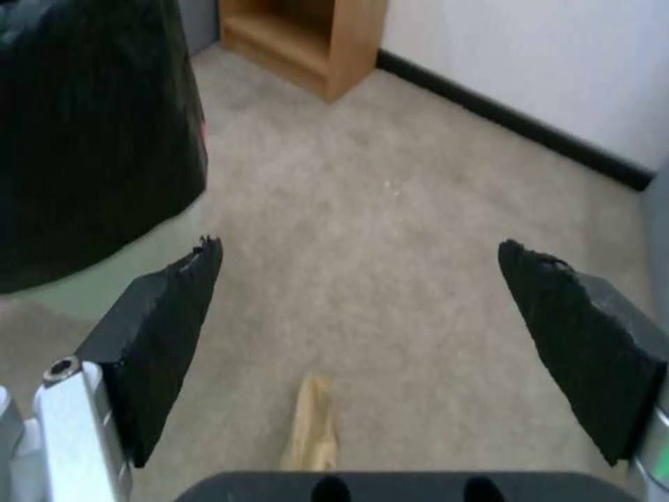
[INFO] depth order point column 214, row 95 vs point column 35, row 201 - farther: point column 214, row 95
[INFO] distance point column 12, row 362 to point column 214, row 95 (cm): 61.5
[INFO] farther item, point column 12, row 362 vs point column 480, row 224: point column 480, row 224
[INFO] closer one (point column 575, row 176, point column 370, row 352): point column 370, row 352
